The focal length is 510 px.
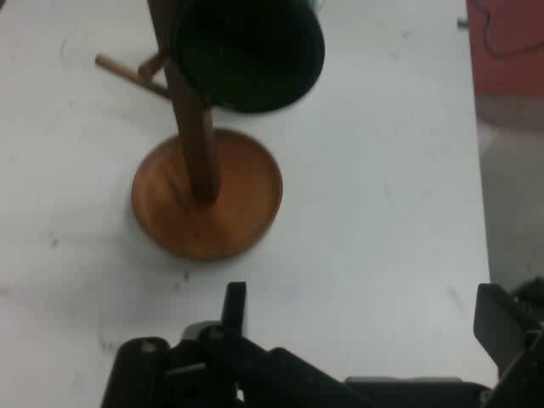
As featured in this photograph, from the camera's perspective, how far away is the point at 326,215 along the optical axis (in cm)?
51.7

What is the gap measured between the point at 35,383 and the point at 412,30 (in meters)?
0.574

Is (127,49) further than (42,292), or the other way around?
(127,49)

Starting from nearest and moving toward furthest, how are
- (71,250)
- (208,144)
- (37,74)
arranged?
(208,144), (71,250), (37,74)

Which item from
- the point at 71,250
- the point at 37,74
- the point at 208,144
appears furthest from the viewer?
the point at 37,74

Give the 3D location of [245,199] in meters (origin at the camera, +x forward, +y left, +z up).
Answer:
(0.518, 0.028, 0.004)

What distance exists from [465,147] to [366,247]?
16.9 cm

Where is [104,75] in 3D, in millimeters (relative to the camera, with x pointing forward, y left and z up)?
(622, 202, 154)

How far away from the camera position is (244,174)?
532 mm

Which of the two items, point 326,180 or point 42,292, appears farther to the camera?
point 326,180

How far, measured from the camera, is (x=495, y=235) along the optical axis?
1279mm

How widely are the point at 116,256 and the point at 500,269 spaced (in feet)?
3.338

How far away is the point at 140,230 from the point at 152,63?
24.7 centimetres

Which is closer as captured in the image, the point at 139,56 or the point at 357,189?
the point at 357,189

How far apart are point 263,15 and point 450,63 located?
1.232 ft

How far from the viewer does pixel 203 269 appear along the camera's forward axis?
487mm

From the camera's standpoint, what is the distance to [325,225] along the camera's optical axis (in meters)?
0.510

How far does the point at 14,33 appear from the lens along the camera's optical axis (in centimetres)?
66.2

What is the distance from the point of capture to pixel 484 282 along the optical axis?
0.478 metres

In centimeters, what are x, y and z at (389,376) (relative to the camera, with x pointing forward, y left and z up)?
(43.4, -9.8, -14.6)

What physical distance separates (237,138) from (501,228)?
3.166ft

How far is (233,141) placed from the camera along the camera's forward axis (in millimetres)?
549

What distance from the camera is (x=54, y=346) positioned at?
17.72 inches
